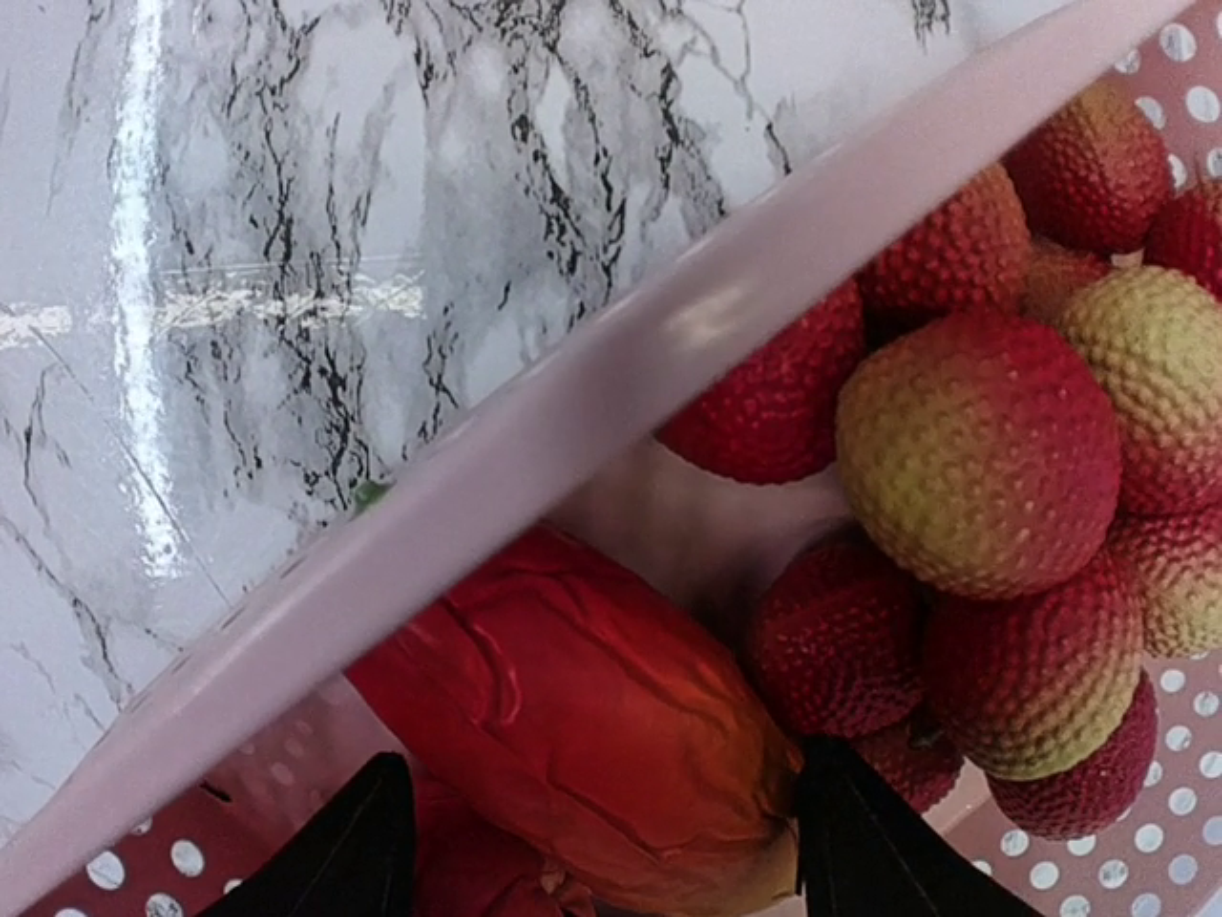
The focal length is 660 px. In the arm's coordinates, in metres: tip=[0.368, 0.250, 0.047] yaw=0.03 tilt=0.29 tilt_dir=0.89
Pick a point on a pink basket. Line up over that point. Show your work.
Pink basket: at (226, 810)
Where the gripper would land: (602, 786)
Offset right in the picture ≈ -0.082 m
Offset up in the picture ≈ -0.035 m
Picture right, in the arm's axes = (cos(yaw), sin(yaw)) = (cos(0.03), sin(0.03)) = (1.000, 0.030)
Picture up, in the arm's axes = (-sin(yaw), cos(yaw)) = (-0.030, 1.000)
Move = offset right × picture right + offset up × picture up = -0.082 × (1.000, 0.030) + (-0.035) × (-0.030, 1.000) = (-0.081, -0.037) m
Target = tip + move = (0.368, 0.250) + (-0.081, -0.037) = (0.287, 0.213) m
Distance to move = √((-0.081)² + (-0.037)²) = 0.089 m
Lined up before the move (within 0.02 m)? 0.089 ≥ 0.02, so no
